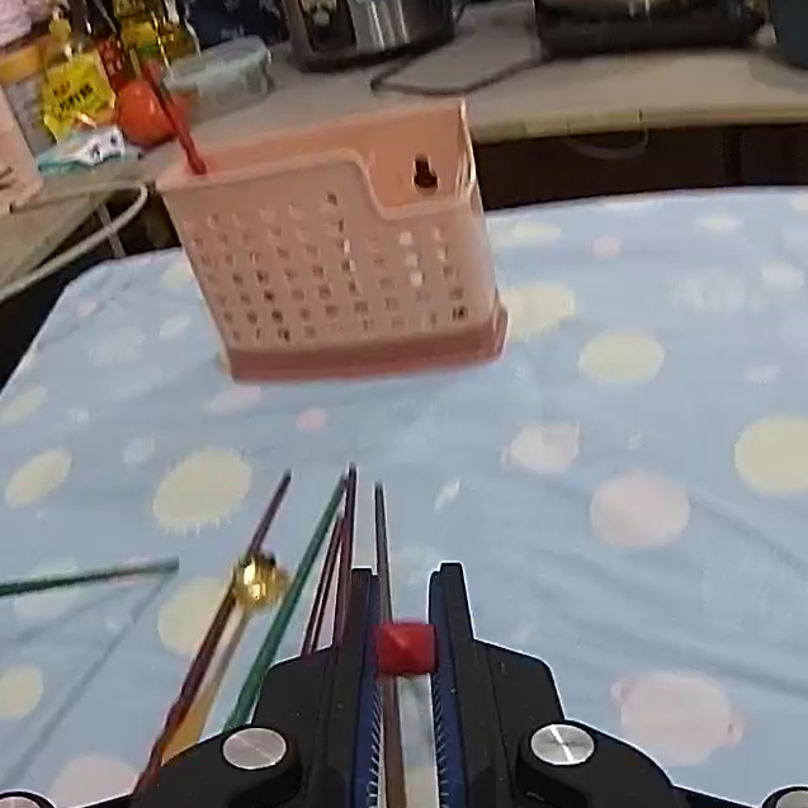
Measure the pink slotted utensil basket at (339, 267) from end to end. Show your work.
Real size ≈ 16.0 cm
Edges: (306, 126), (355, 375)
Apparent size = √((355 - 306)² + (375 - 126)²) = 254 px
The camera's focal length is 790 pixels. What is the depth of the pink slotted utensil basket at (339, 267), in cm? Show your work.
Distance from the camera = focal length × real size / apparent size = 790 × 16.0 / 254 = 49.8 cm
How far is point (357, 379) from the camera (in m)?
0.490
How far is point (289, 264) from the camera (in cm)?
45.8
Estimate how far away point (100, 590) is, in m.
0.392
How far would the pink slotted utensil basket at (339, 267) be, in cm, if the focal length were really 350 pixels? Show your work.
Distance from the camera = focal length × real size / apparent size = 350 × 16.0 / 254 = 22.0 cm
